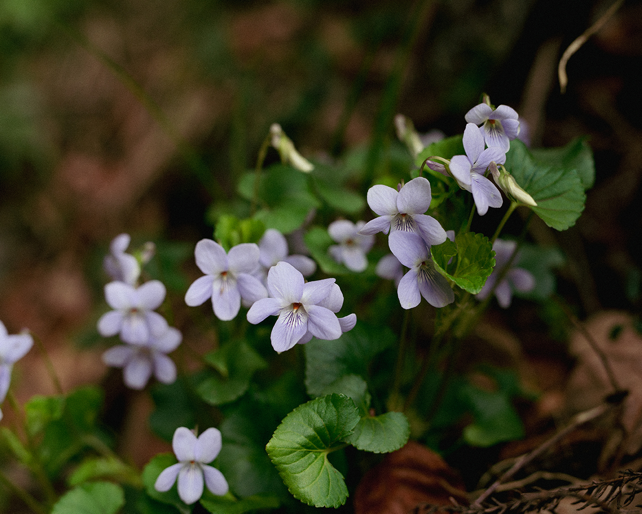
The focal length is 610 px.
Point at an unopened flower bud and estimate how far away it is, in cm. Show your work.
Position in the image: (510, 185)
Edge pixels: (489, 165), (533, 207)
Size in pixels = sqrt((533 - 489)^2 + (207 - 165)^2) = 61 px
Physical size ≈ 1.4 cm
Depth = focal length * physical size / size in pixels = 610 * 1.4 / 61 = 14.0 cm
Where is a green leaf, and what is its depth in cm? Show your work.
Position in the image: (313, 449)
Edge pixels: (304, 501), (323, 396)
Size in pixels = sqrt((323 - 304)^2 + (501 - 396)^2) = 107 px
Physical size ≈ 2.4 cm
Depth = focal length * physical size / size in pixels = 610 * 2.4 / 107 = 13.7 cm
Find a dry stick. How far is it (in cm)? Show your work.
Position in the image: (546, 446)
Edge pixels: (475, 500), (606, 403)
Size in pixels = sqrt((606 - 475)^2 + (500 - 403)^2) = 163 px
Physical size ≈ 4.3 cm
Depth = focal length * physical size / size in pixels = 610 * 4.3 / 163 = 16.1 cm
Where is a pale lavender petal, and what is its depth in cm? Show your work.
Position in the image: (289, 329)
Edge pixels: (275, 350), (302, 309)
Size in pixels = sqrt((302 - 275)^2 + (350 - 309)^2) = 49 px
Physical size ≈ 1.1 cm
Depth = focal length * physical size / size in pixels = 610 * 1.1 / 49 = 13.7 cm
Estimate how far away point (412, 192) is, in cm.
13.5
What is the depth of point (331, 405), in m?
0.139
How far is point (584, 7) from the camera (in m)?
0.237
